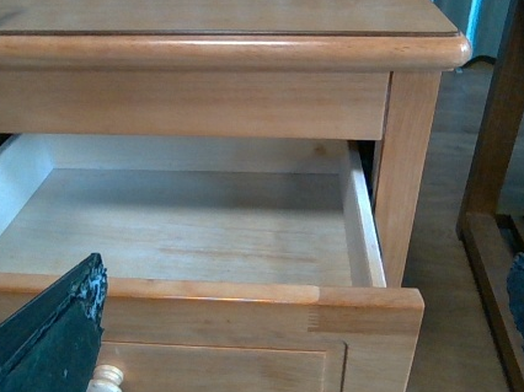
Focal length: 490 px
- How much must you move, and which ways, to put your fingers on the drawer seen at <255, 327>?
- 1 centimeter left; 15 centimeters down; 11 centimeters forward
